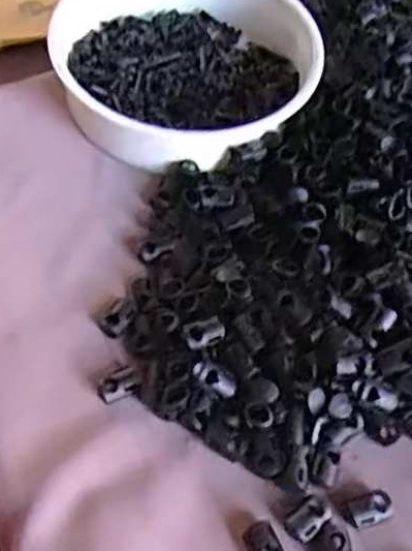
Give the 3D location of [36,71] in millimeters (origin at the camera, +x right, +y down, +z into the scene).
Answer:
(-112, -135, 442)

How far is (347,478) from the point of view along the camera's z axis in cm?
32.2

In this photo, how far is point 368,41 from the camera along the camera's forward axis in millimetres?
433

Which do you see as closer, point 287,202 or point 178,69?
point 287,202

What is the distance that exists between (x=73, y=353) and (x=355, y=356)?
137 millimetres

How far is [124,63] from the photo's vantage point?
42.4cm

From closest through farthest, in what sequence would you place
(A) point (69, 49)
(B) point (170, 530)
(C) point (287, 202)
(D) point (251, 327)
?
(B) point (170, 530)
(D) point (251, 327)
(C) point (287, 202)
(A) point (69, 49)

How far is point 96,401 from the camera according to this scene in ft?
1.071

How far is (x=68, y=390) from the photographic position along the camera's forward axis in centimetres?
33.0

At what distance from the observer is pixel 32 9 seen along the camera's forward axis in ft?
1.563

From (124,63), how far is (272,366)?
220 millimetres

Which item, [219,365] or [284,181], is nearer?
[219,365]

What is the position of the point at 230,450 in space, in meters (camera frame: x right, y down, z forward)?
(0.011, 0.080, 0.317)

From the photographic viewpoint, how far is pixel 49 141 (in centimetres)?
41.6

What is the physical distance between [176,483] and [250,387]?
54 mm

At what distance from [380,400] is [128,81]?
239 mm

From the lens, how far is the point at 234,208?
37.4 cm

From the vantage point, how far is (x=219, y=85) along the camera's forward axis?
422 millimetres

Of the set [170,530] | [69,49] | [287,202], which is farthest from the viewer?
[69,49]

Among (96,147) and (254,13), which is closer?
(96,147)

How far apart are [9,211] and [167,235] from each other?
96mm

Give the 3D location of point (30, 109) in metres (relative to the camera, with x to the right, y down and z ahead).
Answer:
(-0.112, -0.106, 0.428)

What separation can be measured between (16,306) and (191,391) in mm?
106
